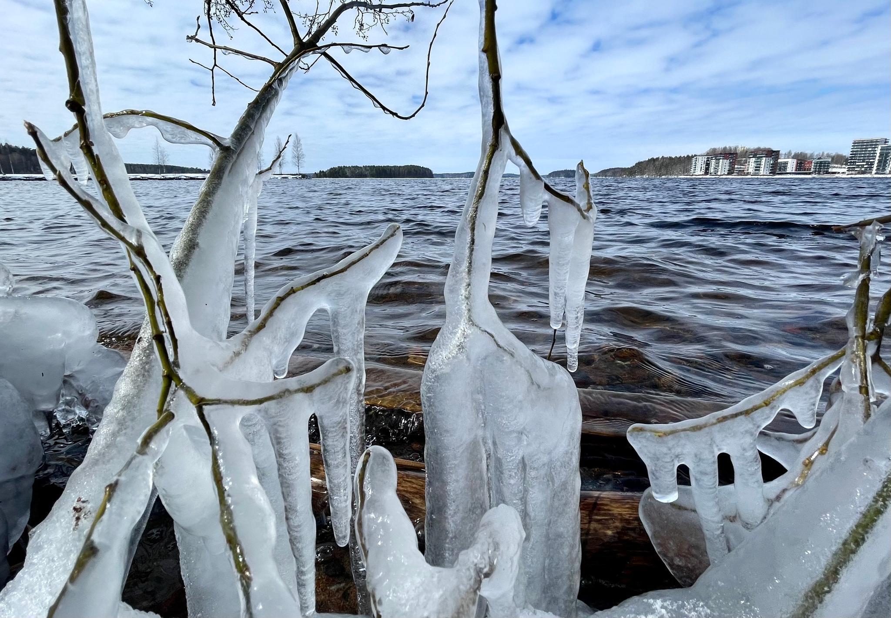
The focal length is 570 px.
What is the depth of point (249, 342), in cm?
75.9
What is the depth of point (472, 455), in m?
0.89
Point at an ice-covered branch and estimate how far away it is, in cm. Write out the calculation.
Pixel: (731, 441)
Edges: (660, 500), (842, 357)
Apparent span = √((842 − 660)² + (500 − 357)²) = 231 px
Actual span ≈ 34.1 cm
Depth = focal length × actual span ÷ apparent span = 570 × 34.1 ÷ 231 = 84.1 cm
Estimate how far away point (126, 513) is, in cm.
59.9
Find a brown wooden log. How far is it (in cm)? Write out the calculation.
Pixel: (601, 538)
Edges: (313, 484), (676, 583)
Apparent span = √((676 − 313)² + (583 − 484)²) = 376 px
Actual span ≈ 72.5 cm
Depth = focal length × actual span ÷ apparent span = 570 × 72.5 ÷ 376 = 109.9 cm
